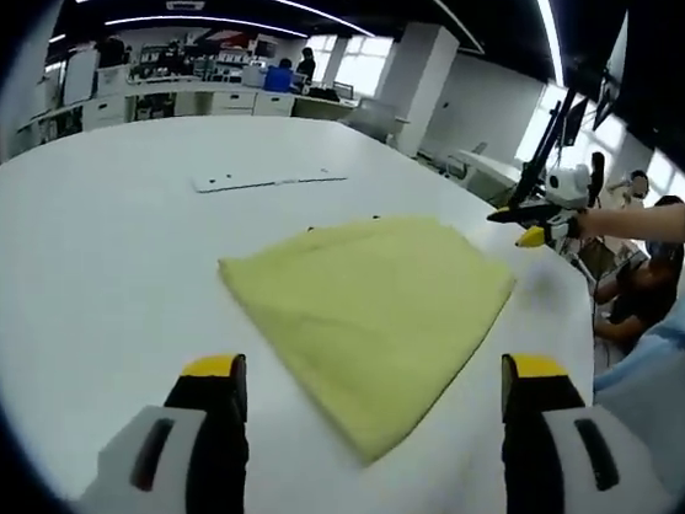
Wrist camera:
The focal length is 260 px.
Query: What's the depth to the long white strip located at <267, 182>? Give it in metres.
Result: ~0.394 metres.
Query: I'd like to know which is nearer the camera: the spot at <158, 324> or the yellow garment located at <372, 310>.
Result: The spot at <158, 324>.
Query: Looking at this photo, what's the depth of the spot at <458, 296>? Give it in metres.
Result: ~0.281 metres.
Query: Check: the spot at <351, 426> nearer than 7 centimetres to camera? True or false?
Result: False.
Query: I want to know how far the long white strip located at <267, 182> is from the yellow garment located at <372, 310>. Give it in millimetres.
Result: ~275 millimetres.
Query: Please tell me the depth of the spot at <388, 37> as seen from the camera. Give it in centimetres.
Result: ~392.7 centimetres.
